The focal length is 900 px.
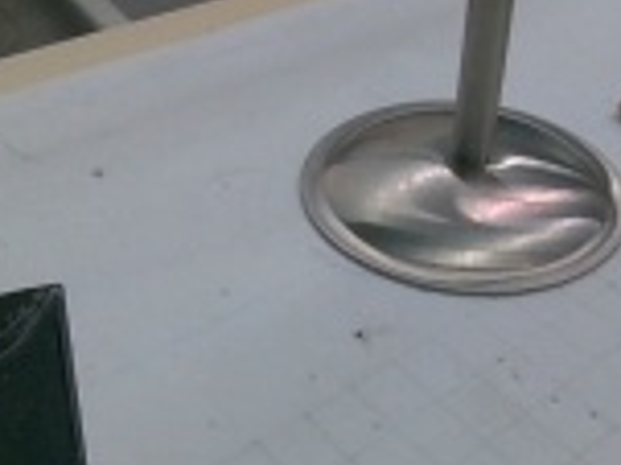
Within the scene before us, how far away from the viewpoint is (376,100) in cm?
47.2

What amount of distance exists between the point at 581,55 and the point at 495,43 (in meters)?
0.18

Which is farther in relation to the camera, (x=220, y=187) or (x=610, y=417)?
(x=220, y=187)

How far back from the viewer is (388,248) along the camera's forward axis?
36.8cm

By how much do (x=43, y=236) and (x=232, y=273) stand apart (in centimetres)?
8.2

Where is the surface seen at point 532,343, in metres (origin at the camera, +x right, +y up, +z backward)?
(0.084, -0.042, -0.329)

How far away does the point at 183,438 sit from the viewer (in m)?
0.30

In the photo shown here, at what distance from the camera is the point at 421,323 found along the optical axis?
1.113 ft

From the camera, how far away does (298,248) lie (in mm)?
375

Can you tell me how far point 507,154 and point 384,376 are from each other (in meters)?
0.15

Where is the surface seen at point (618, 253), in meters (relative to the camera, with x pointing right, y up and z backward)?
(0.133, -0.009, -0.371)

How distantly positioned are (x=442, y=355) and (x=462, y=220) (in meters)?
0.08

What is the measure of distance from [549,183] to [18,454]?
351 millimetres

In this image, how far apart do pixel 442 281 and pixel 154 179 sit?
144 millimetres

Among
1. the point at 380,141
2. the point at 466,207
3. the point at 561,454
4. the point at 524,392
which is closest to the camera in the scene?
the point at 561,454

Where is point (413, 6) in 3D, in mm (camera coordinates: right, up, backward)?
(67, 143, -568)

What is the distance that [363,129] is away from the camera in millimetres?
441

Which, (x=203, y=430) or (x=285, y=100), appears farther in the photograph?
(x=285, y=100)

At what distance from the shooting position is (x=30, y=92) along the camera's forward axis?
1.565 ft

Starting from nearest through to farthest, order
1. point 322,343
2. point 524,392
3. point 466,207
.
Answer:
point 524,392
point 322,343
point 466,207

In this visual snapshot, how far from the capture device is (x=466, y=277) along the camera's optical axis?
35.3cm

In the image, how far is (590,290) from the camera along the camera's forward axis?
352 mm

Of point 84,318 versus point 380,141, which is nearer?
point 84,318
